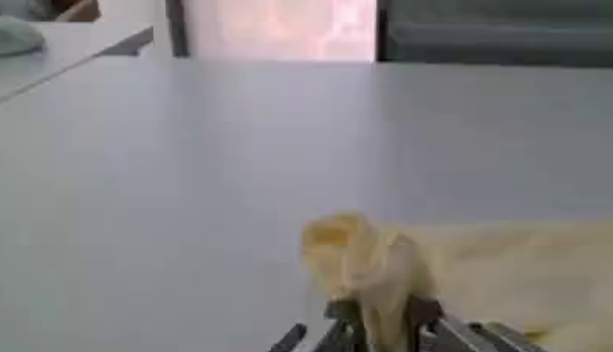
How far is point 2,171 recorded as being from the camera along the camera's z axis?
33.5cm

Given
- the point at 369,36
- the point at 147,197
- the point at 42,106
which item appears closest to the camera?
the point at 147,197

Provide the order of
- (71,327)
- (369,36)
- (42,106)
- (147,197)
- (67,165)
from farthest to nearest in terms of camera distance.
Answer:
1. (369,36)
2. (42,106)
3. (67,165)
4. (147,197)
5. (71,327)

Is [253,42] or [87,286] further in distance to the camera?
[253,42]

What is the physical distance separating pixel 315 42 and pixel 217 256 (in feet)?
4.979

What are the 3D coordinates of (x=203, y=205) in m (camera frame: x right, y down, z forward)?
(-0.056, 0.016, 0.288)

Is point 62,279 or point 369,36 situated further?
point 369,36

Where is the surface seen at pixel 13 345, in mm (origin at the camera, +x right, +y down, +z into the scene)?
(-113, 66, 207)

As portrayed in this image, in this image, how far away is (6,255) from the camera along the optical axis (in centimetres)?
25.9

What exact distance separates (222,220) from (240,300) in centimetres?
6.3

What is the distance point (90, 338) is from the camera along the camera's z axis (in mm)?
206

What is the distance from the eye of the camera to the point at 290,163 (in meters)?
0.326

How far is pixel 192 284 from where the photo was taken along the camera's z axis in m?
0.231

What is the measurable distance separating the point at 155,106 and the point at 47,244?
0.582ft

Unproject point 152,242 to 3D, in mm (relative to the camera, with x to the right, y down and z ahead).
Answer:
(-75, 33, 260)

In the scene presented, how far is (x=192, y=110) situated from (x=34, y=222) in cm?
15.8

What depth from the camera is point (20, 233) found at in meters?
0.274

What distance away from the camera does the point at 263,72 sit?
48.2cm

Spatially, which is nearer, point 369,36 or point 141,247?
point 141,247

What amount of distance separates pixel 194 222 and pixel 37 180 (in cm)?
11.6

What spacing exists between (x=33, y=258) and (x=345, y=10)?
149.4cm

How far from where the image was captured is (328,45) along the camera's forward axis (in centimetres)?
168.1

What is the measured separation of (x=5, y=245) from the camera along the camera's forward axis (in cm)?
26.5
